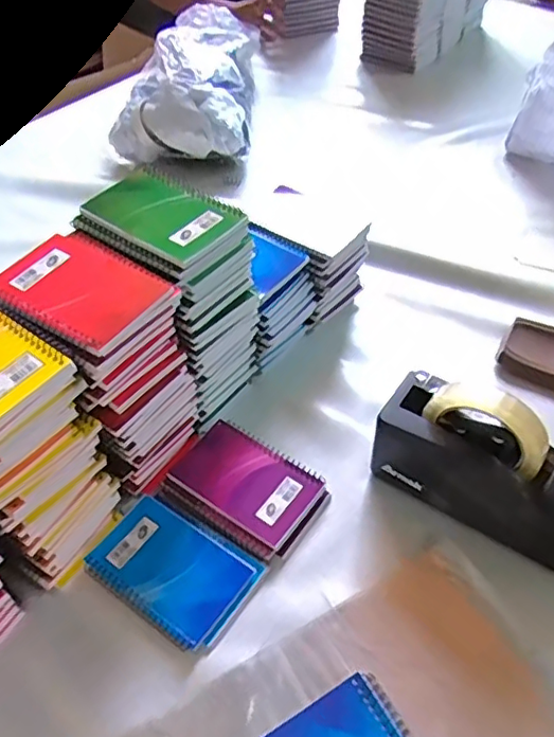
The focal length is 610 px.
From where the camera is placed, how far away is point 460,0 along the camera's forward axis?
1238mm

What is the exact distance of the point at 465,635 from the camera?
1.613 feet

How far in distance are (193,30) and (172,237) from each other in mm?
726

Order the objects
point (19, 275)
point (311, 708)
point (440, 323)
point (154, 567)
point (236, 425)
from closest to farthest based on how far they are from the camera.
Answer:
1. point (311, 708)
2. point (19, 275)
3. point (154, 567)
4. point (236, 425)
5. point (440, 323)

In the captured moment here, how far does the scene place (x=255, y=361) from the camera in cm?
67.2

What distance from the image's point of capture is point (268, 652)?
492 mm

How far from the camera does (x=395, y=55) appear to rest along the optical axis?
4.036 feet

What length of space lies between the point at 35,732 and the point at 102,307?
12.91 inches

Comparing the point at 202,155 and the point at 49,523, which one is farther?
the point at 202,155

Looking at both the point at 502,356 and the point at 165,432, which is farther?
the point at 502,356

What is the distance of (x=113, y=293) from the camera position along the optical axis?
1.566 feet

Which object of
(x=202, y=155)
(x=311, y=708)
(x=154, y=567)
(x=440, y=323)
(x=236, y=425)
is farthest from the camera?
(x=202, y=155)

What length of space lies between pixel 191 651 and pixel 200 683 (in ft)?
0.082

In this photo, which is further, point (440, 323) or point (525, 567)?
point (440, 323)

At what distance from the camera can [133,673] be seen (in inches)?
19.06

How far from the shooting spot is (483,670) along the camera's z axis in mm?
478

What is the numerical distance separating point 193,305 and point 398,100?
3.128 feet

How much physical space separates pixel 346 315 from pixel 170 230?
12.34 inches

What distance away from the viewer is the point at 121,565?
53.9cm

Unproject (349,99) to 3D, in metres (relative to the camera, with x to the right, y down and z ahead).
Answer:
(0.155, -0.579, 1.305)

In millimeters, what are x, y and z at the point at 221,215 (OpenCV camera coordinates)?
(-48, -133, 528)

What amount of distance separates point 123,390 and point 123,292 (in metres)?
0.082

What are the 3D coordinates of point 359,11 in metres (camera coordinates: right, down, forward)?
(0.173, -0.748, 1.271)
